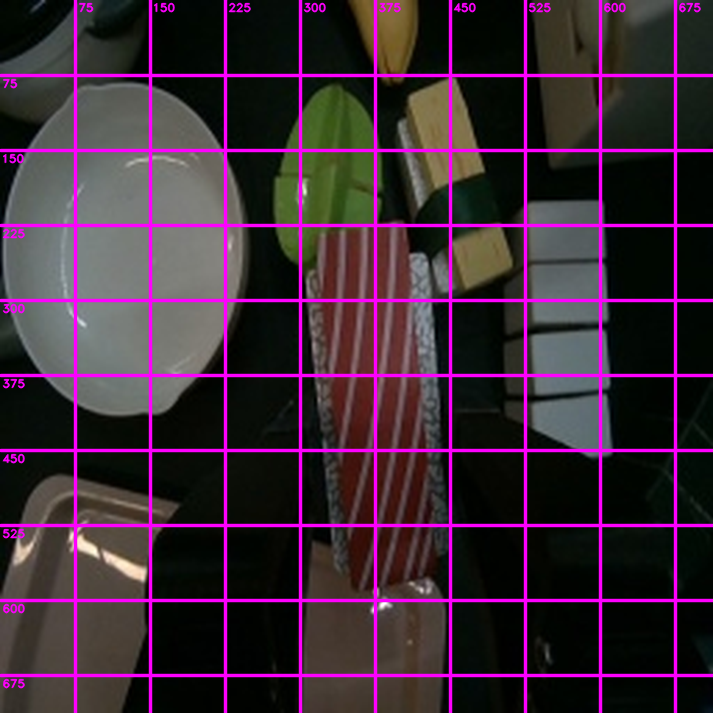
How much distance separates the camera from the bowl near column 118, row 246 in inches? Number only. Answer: 8.7
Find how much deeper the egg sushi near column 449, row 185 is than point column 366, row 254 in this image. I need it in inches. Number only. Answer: 3.8
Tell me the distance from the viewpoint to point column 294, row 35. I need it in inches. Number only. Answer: 9.9
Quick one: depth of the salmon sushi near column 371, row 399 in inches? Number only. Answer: 4.6
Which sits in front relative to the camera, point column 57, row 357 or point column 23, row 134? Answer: point column 57, row 357
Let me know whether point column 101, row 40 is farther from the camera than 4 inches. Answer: Yes.
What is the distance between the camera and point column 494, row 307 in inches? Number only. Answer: 9.5
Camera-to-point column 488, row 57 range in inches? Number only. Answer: 10.1
